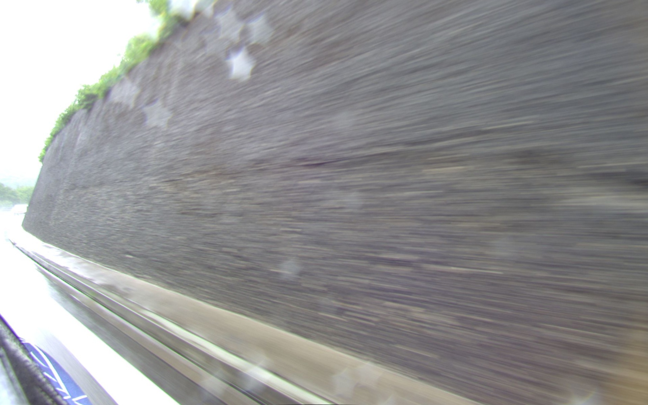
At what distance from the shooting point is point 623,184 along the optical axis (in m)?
2.07

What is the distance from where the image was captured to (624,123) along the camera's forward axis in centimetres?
208

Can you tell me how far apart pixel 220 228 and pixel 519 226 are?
148 inches

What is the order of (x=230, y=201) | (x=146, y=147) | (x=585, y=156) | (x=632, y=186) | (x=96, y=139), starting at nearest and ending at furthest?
(x=632, y=186) → (x=585, y=156) → (x=230, y=201) → (x=146, y=147) → (x=96, y=139)

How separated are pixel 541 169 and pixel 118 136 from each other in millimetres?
10832

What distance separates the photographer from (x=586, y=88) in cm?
227

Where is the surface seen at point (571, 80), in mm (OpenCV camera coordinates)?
(1766, -823, 2357)

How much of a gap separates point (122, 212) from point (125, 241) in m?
0.93

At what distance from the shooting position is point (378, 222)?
3125mm

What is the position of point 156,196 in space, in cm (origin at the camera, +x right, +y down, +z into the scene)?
(-320, -9, 663)

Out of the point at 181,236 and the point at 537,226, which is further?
the point at 181,236

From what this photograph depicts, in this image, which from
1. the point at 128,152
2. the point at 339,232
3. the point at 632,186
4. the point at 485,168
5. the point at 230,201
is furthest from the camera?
the point at 128,152

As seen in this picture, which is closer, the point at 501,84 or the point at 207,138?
the point at 501,84

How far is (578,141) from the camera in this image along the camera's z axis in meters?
2.25

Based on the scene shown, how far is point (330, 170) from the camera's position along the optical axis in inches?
146

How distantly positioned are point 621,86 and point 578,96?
0.24m

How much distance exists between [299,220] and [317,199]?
314 millimetres

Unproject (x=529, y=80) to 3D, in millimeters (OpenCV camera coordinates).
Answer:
(1573, -878, 2514)

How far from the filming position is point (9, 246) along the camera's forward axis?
560 inches

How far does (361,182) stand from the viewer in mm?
3325

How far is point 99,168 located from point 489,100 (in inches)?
453

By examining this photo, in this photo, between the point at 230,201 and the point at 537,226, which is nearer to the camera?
the point at 537,226

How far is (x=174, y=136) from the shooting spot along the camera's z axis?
682cm
